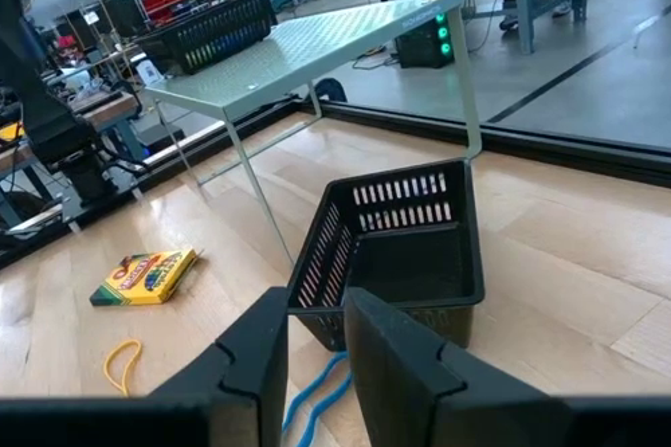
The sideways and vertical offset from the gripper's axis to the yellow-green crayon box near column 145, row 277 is 6in left and 6in down.
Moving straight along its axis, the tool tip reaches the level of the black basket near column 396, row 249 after 9in.
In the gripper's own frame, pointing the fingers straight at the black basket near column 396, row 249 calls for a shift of 3in right and 3in down.
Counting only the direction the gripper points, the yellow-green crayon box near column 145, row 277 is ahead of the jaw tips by 12in.
